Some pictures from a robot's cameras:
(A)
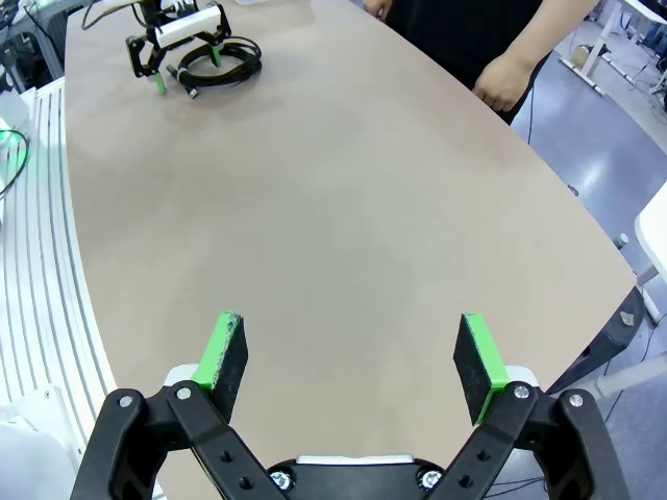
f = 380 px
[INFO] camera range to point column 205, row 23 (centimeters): 39.7
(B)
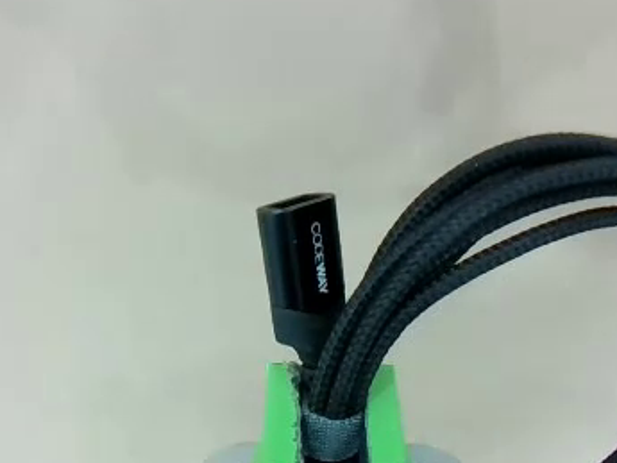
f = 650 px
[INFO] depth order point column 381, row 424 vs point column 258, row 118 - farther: point column 258, row 118
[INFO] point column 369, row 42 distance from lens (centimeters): 21.7
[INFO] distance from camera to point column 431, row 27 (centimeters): 21.5
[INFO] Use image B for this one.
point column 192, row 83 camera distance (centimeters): 22.2
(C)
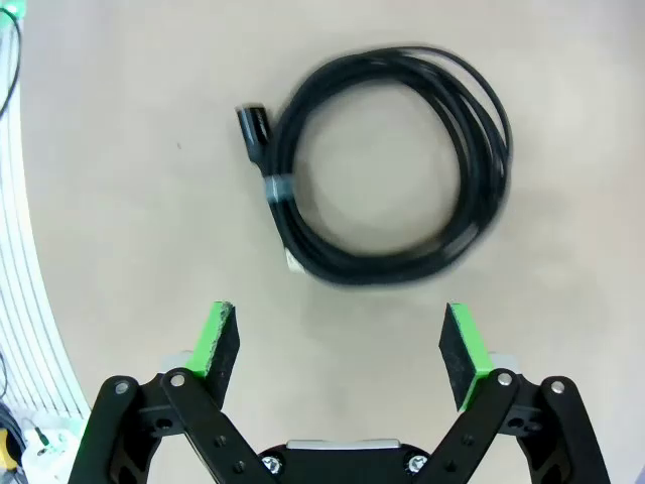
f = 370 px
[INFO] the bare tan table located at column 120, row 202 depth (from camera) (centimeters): 20.9
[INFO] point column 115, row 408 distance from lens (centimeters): 8.1
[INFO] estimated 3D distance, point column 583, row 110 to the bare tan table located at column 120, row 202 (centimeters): 30.9
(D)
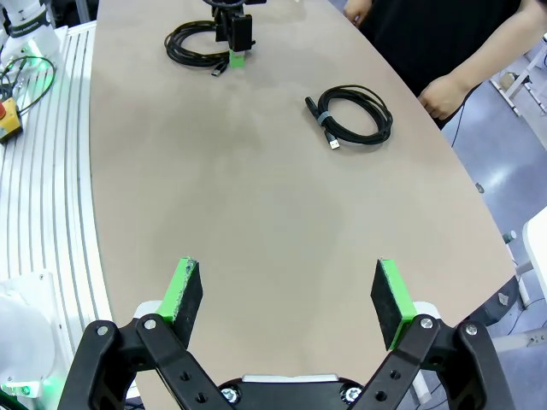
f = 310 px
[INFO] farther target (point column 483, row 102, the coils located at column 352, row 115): point column 483, row 102
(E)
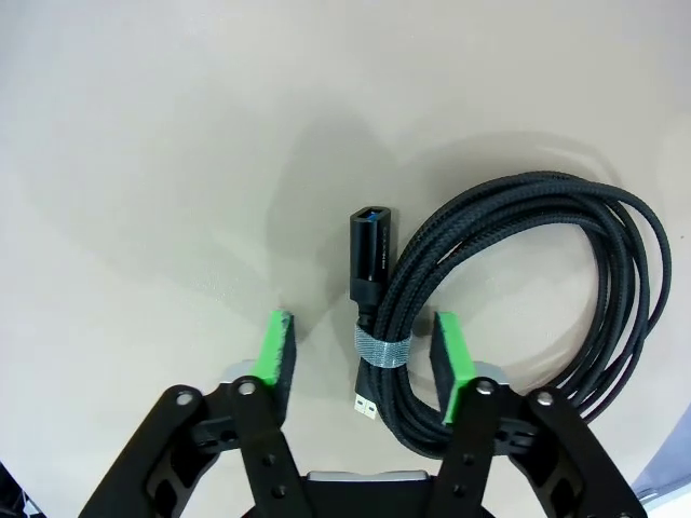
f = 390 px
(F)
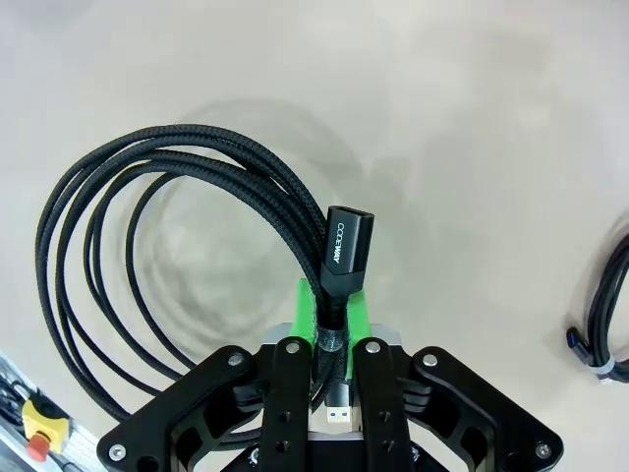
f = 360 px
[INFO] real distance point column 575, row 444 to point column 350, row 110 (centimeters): 37.2
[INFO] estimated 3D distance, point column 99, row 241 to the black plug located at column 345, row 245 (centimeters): 13.6
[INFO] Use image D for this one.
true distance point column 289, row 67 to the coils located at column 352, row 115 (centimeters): 15.0
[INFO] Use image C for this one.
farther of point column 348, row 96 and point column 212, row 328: point column 348, row 96
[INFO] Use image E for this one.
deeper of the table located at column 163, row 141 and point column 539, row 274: point column 539, row 274
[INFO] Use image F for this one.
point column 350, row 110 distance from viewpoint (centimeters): 17.2
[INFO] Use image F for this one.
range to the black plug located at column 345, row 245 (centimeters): 13.1
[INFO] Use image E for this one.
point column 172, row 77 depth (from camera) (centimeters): 11.4
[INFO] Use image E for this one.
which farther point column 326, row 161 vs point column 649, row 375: point column 649, row 375
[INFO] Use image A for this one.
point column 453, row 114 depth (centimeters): 50.9
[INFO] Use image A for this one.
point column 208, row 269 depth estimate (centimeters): 35.9
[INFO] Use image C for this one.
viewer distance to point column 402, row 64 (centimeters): 17.4
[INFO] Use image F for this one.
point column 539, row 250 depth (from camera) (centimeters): 19.0
